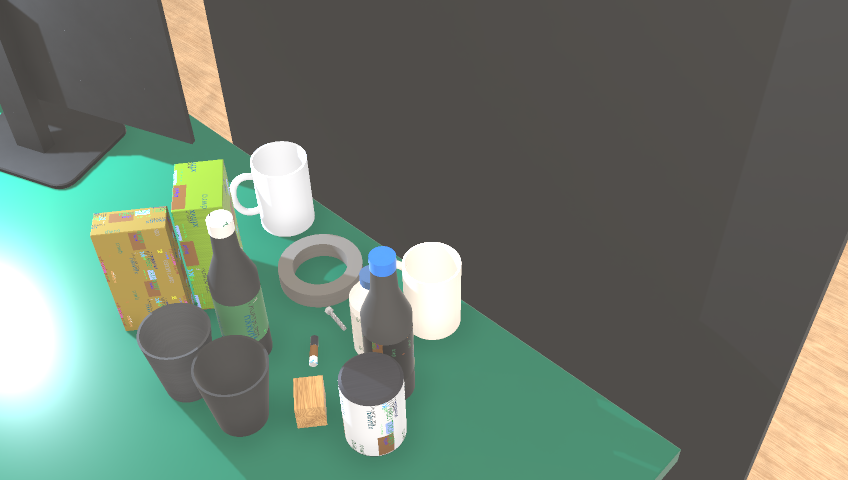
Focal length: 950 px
How far is the cup seen at [234, 375] from where the picture was taken, in metres?
Somewhere near 1.158 m.
Distance of the mug seen at [432, 298] from the lens, in metres?
1.182 m.
Is the spot at [379, 273] nearer the camera than the spot at [171, 227], or is it the reverse?
The spot at [379, 273] is the nearer one.
